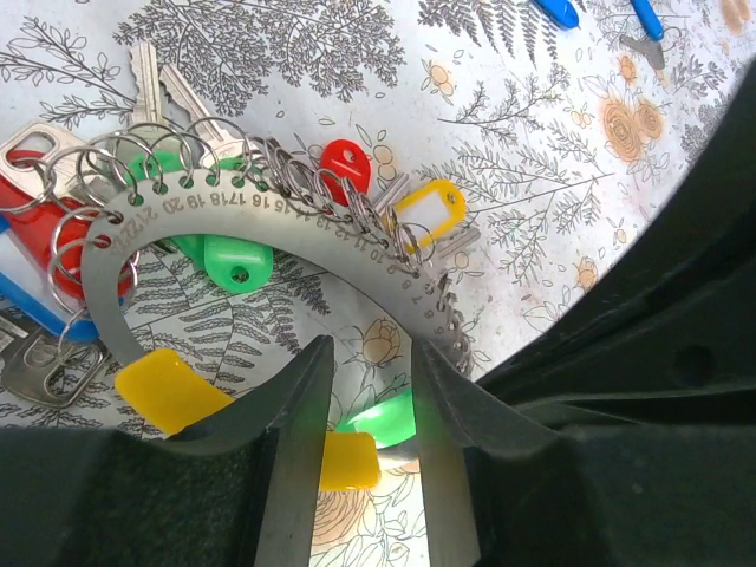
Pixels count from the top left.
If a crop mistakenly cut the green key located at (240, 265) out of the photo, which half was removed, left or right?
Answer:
left
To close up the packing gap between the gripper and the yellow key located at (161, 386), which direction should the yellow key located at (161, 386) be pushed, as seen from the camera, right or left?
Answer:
right
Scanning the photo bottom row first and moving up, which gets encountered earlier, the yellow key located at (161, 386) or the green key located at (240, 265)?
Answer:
the yellow key
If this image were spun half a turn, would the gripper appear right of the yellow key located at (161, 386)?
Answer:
no
